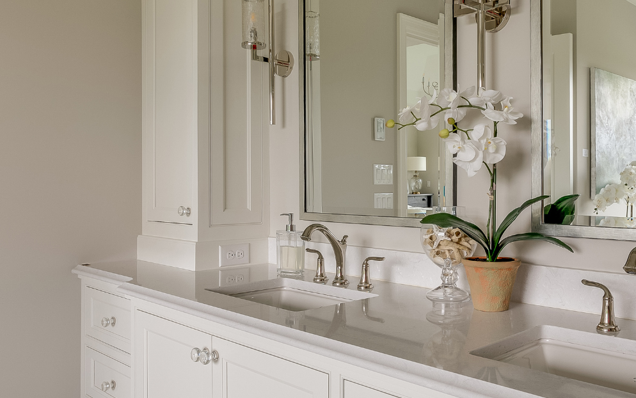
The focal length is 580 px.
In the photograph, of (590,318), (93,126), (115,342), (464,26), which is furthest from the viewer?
(93,126)

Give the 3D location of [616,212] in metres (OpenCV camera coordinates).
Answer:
(0.71, 0.03, 1.29)

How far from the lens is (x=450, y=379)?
957mm

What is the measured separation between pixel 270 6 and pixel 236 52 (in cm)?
22

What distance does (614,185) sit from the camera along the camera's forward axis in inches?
50.7

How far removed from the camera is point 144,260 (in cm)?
256

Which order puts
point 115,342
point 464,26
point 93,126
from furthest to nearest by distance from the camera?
point 93,126, point 115,342, point 464,26

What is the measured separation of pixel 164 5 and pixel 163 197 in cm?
77

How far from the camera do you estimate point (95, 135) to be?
2516 millimetres

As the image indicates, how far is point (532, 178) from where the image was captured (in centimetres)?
146

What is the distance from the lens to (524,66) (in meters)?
1.50

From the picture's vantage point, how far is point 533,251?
1465 mm

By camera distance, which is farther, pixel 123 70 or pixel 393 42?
pixel 123 70

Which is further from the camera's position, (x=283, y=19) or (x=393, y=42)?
(x=283, y=19)

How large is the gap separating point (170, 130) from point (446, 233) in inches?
53.8

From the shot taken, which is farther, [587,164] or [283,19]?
[283,19]

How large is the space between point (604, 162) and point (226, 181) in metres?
1.45

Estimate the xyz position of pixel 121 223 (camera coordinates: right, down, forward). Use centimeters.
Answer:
(-78, 10, 258)

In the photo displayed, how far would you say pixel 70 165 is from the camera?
2454 millimetres

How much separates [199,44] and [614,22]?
4.91ft

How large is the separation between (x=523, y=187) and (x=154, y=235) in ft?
5.23

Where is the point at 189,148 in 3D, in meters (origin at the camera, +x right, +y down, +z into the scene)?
(-0.46, -0.19, 2.30)

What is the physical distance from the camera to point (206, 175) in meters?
2.27
